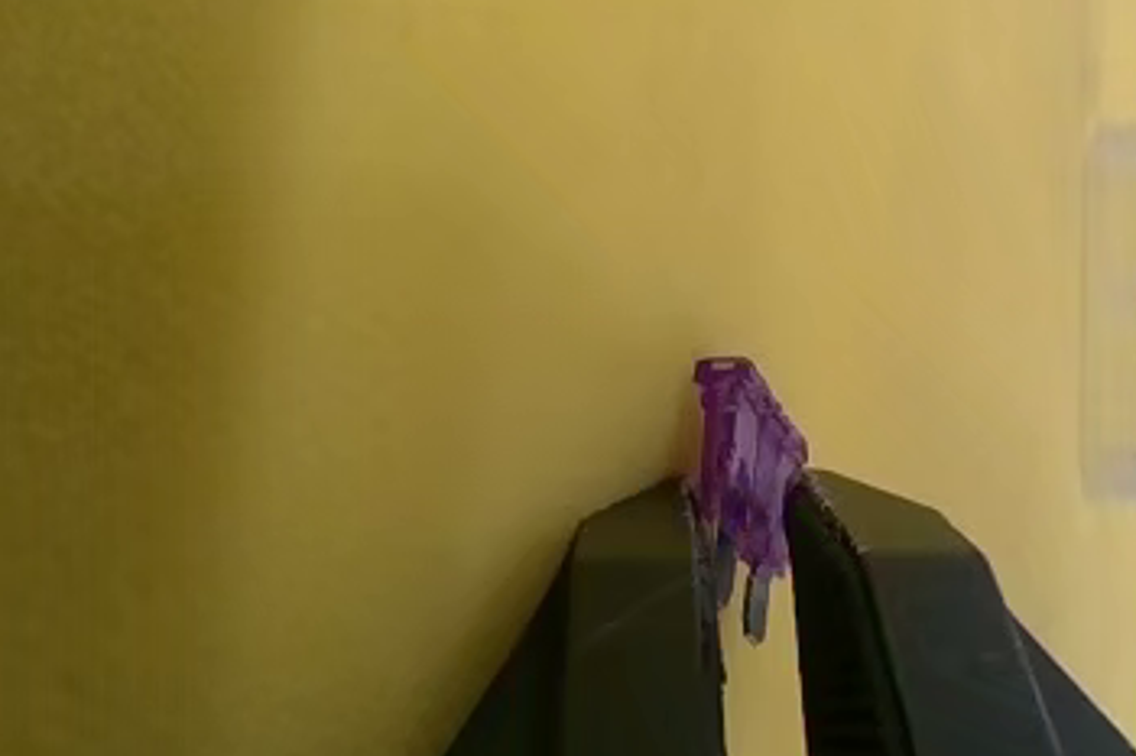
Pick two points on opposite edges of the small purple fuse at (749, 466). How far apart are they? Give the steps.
Physical size ≈ 2.4 cm
Edge pixels: (745, 634), (752, 364)
Apparent size = √((752 - 745)² + (634 - 364)²) = 270 px
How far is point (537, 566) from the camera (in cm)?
8.7
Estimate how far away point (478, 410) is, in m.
0.080
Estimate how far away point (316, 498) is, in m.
0.069
